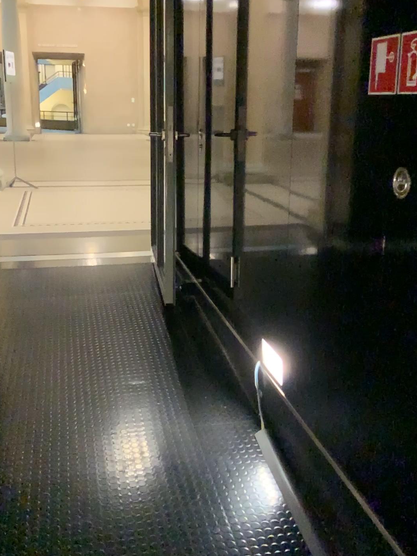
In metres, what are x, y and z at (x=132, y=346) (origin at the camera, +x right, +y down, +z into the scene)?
(-0.43, 0.39, 3.57)

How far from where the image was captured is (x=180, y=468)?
250 centimetres

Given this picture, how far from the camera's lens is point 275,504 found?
2.32m

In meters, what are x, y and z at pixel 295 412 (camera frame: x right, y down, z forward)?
(0.34, 0.52, 2.51)

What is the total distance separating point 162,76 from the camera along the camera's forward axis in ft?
13.5

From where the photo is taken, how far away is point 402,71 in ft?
5.11

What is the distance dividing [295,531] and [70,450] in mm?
944

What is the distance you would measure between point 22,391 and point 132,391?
20.4 inches

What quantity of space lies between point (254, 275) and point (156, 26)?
6.71 ft

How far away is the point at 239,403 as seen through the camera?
298cm

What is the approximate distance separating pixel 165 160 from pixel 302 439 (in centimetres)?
238

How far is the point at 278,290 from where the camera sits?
257 cm

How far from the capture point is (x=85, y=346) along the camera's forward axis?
11.6ft

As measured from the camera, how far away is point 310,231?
87.5 inches

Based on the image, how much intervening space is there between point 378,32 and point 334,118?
13.9 inches

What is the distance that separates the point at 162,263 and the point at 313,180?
2.30 meters

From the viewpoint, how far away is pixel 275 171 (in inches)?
96.7

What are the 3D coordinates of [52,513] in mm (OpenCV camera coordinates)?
(-542, 815, 2233)
